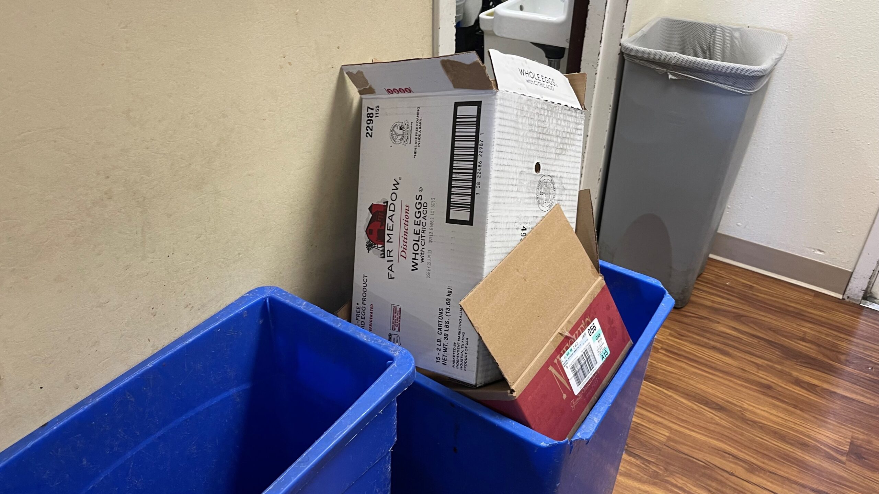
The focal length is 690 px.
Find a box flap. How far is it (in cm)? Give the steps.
Pixel: (531, 294)
Endpoints: (494, 358), (570, 224)
Apparent size = √((570 - 494)² + (358 - 224)²) = 154 px
True size ≈ 20.2 cm
Depth = focal length × true size / apparent size = 690 × 20.2 / 154 = 90.5 cm
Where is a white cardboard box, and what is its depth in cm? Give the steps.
Pixel: (454, 192)
Endpoints: (406, 348), (496, 53)
Apparent size = √((496 - 406)² + (348 - 53)²) = 308 px
True size ≈ 40.9 cm
Depth = focal length × true size / apparent size = 690 × 40.9 / 308 = 91.6 cm
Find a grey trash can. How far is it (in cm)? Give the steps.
Pixel: (680, 144)
Endpoints: (646, 273), (715, 25)
Apparent size = √((715 - 646)² + (273 - 25)²) = 257 px
True size ≈ 64.0 cm
Depth = focal length × true size / apparent size = 690 × 64.0 / 257 = 171.8 cm
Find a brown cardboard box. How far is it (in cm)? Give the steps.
Pixel: (547, 330)
Endpoints: (545, 433), (550, 210)
Apparent size = √((550 - 545)² + (433 - 210)²) = 223 px
True size ≈ 30.1 cm
Depth = focal length × true size / apparent size = 690 × 30.1 / 223 = 93.1 cm
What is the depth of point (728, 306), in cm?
189.3
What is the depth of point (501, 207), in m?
0.881
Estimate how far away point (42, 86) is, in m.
0.670
